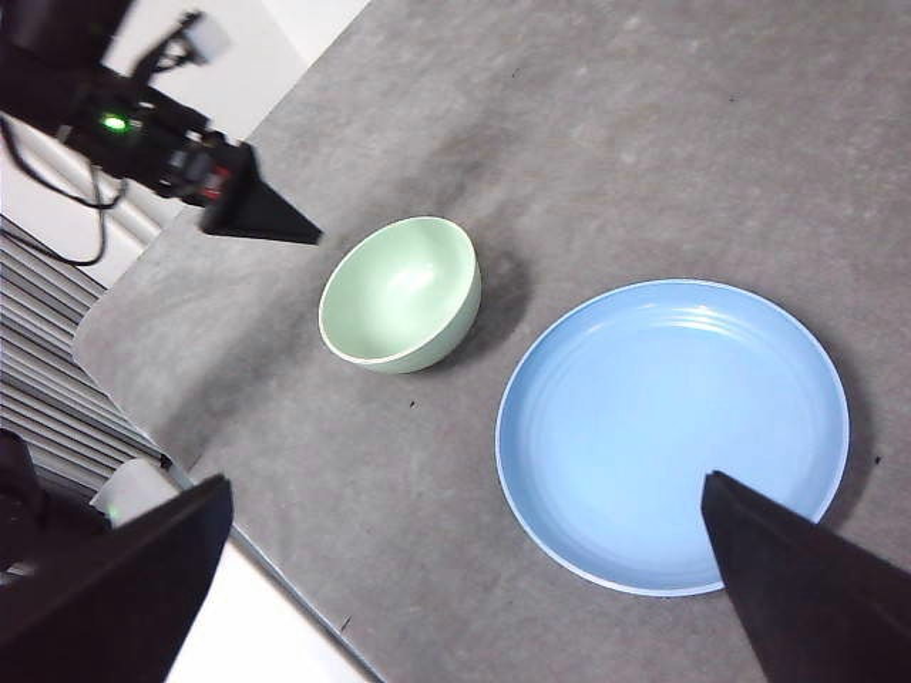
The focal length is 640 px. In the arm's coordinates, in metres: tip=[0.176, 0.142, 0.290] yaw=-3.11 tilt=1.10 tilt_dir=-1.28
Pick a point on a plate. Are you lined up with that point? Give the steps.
Plate: at (672, 429)
Going straight down, the gripper lands: below the picture
Offset right in the picture: about 0.013 m
Offset up in the picture: about 0.147 m
Picture right, in the arm's axes = (cos(yaw), sin(yaw)) = (cos(-3.11), sin(-3.11)) = (-1.000, -0.032)
Picture up, in the arm's axes = (-sin(yaw), cos(yaw)) = (0.032, -1.000)
Move = offset right * picture right + offset up * picture up = 0.013 * (-1.000, -0.032) + 0.147 * (0.032, -1.000) = (-0.008, -0.147) m
Target = tip + move = (0.176, 0.142) + (-0.008, -0.147) = (0.168, -0.005) m
Distance to move = sqrt((-0.008)^2 + (-0.147)^2) = 0.147 m
Lined up (within 0.02 m)? 0.147 >= 0.02, so no
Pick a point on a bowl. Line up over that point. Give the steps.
Bowl: at (400, 292)
Going straight down, the gripper lands: below the picture
Offset right in the picture: about -0.182 m
Offset up in the picture: about 0.320 m
Picture right, in the arm's axes = (cos(yaw), sin(yaw)) = (cos(-3.11), sin(-3.11)) = (-1.000, -0.032)
Picture up, in the arm's axes = (-sin(yaw), cos(yaw)) = (0.032, -1.000)
Move = offset right * picture right + offset up * picture up = -0.182 * (-1.000, -0.032) + 0.320 * (0.032, -1.000) = (0.192, -0.314) m
Target = tip + move = (0.176, 0.142) + (0.192, -0.314) = (0.368, -0.172) m
Distance to move = sqrt(0.192^2 + (-0.314)^2) = 0.368 m
Lined up already (within 0.02 m)? 0.368 >= 0.02, so no
